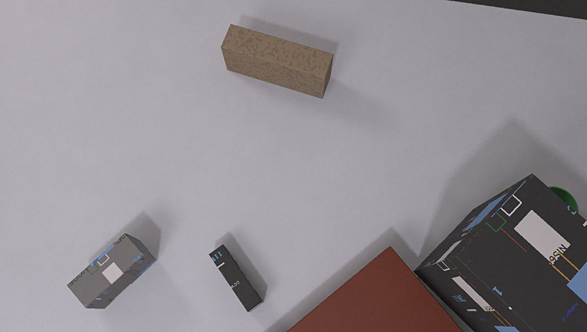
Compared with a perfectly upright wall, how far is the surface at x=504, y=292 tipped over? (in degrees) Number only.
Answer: 90
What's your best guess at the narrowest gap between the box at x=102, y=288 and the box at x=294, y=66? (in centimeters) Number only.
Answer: 19.6
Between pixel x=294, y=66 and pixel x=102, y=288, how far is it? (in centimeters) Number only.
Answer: 26.2
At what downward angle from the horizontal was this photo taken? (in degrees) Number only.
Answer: 73
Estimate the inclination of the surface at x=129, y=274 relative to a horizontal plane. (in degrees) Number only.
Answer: 90
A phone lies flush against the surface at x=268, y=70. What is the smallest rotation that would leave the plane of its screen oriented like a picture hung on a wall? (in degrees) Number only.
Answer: 0
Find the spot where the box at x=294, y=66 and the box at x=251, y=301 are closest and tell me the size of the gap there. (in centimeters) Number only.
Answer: 17.6
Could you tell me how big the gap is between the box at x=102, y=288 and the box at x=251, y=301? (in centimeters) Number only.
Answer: 5.2
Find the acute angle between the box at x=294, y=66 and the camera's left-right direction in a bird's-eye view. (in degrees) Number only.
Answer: 19
